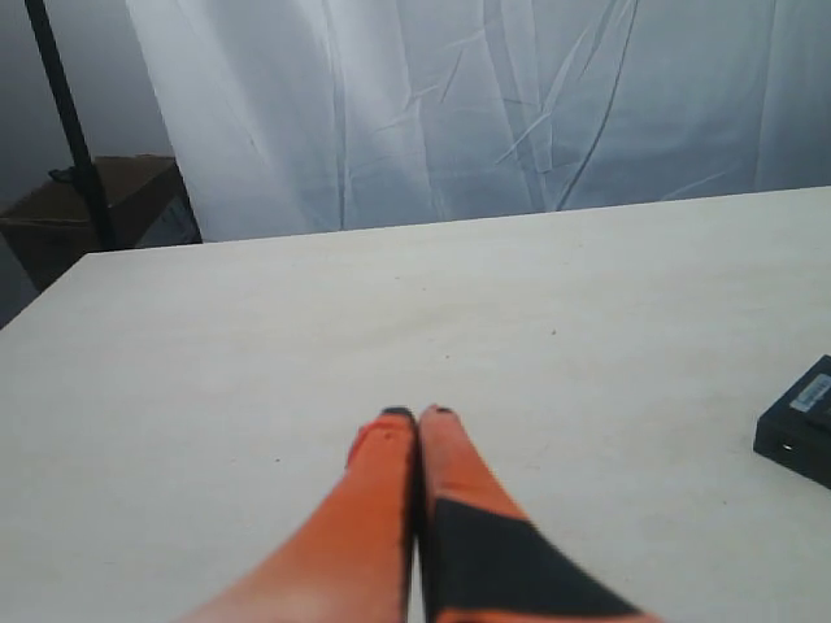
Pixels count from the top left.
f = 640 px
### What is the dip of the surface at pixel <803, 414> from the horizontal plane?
6°.

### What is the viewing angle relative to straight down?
59°.

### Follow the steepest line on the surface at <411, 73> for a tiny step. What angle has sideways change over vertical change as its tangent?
1°.

